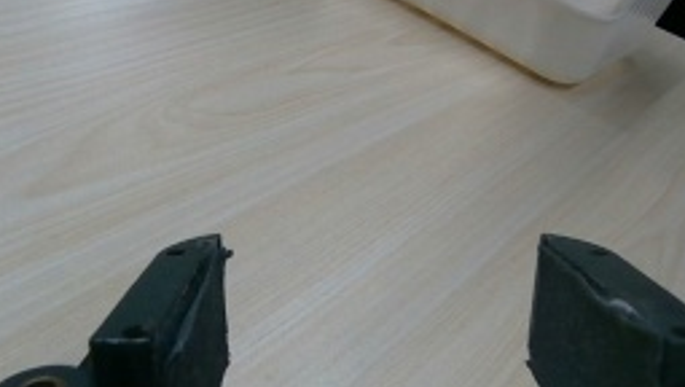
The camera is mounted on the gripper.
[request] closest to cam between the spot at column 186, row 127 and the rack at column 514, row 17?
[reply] the spot at column 186, row 127
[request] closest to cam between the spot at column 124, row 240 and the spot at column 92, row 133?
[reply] the spot at column 124, row 240
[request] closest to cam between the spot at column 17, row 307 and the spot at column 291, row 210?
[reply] the spot at column 17, row 307
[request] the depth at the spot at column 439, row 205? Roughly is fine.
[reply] 260 millimeters
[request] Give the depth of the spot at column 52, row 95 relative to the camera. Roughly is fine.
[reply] 264 millimeters
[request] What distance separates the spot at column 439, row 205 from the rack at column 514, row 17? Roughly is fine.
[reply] 169 millimeters
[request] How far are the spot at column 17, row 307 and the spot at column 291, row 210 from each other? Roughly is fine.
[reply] 105 millimeters
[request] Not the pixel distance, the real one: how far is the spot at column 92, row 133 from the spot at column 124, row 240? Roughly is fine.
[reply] 67 millimeters
